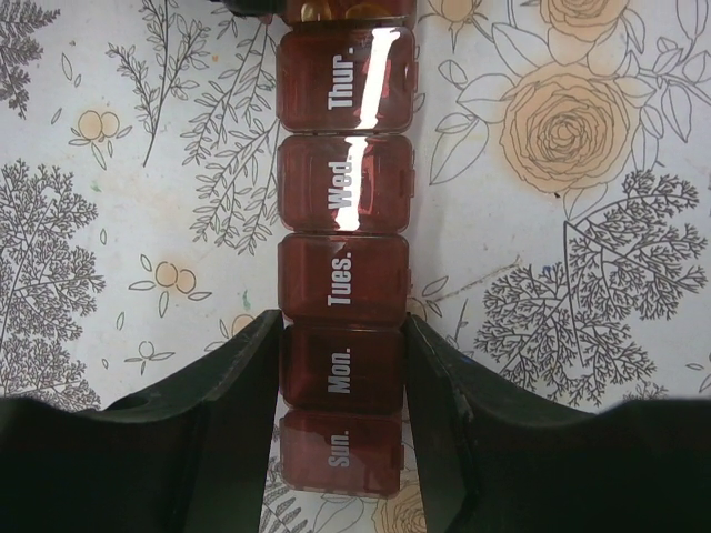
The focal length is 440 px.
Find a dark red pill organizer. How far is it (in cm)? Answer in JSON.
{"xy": [347, 77], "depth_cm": 12.1}
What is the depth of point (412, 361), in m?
0.12
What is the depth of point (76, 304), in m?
0.17
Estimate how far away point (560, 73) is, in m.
0.14
